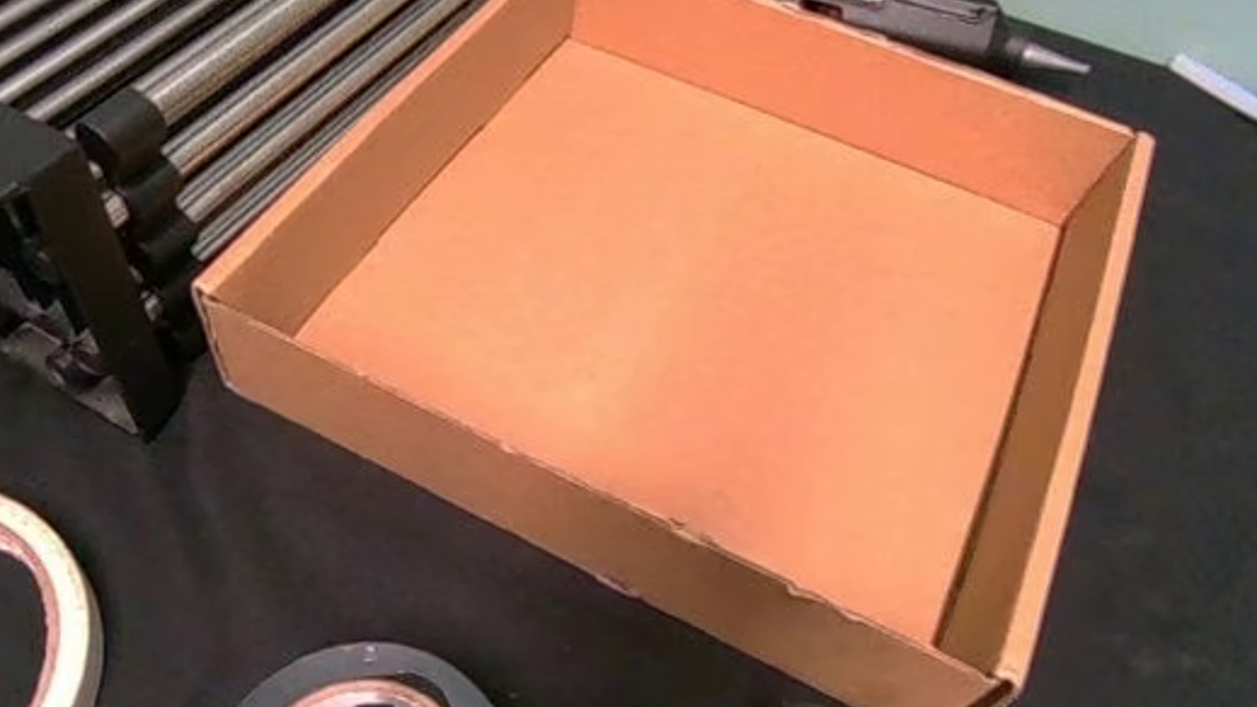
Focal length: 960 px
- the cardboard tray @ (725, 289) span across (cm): 20.1
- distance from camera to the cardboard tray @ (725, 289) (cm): 29.0
